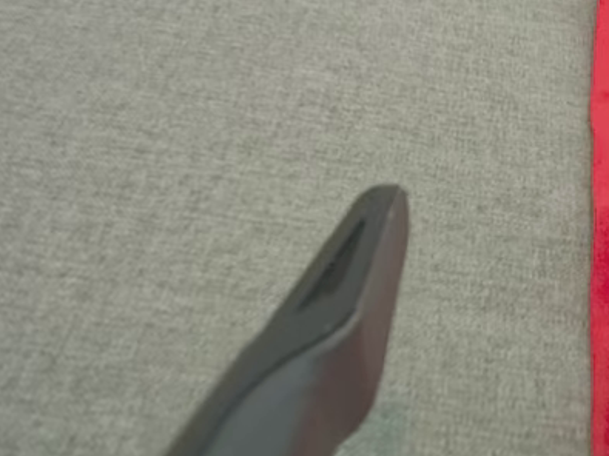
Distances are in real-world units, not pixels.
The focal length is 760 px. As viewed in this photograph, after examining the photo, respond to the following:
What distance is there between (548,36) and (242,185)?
10.1cm

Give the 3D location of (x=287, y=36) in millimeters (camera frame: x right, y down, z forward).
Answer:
(-4, -51, 205)

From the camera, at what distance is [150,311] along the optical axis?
0.15 m

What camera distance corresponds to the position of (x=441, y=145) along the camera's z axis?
17.9cm

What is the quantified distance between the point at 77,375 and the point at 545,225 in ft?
0.31

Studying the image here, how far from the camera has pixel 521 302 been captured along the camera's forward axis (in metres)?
0.15

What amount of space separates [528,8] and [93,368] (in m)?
0.15

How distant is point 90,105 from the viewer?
0.19m

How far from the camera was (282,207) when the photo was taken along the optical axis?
16.8cm

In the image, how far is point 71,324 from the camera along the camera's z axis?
0.15 m

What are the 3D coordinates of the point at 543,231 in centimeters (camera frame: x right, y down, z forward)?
(5.2, 0.1, 16.2)

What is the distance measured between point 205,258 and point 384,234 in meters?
0.07

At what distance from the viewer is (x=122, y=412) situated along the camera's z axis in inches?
5.58

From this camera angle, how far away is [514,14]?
21.6 centimetres

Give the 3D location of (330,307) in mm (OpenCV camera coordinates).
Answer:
(3, 9, 85)

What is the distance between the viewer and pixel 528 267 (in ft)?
0.51

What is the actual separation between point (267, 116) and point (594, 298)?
8.7 cm
